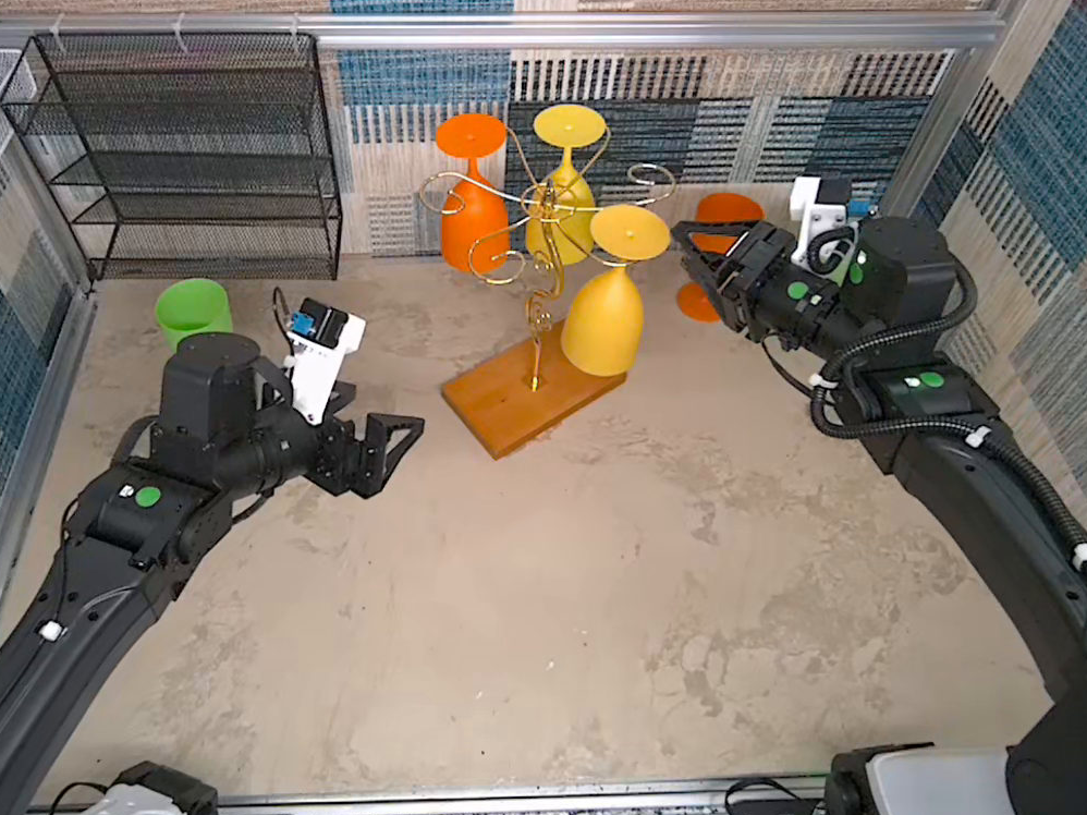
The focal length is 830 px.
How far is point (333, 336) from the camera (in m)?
0.64
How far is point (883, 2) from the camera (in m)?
0.99
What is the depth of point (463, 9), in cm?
97.9
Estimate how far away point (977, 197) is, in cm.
104.9
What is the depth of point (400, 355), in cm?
113.1
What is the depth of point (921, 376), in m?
0.59
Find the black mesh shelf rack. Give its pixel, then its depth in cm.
(173, 156), 113.0 cm
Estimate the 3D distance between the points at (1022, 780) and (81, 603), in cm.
54.8
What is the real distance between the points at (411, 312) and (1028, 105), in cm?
78.9
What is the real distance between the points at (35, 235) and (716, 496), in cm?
97.1
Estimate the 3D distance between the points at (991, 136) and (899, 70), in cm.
13.9
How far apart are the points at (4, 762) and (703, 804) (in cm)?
64.5
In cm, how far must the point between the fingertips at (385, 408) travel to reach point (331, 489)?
11.2
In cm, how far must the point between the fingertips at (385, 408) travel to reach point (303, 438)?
11.8
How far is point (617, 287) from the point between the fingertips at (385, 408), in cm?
26.5
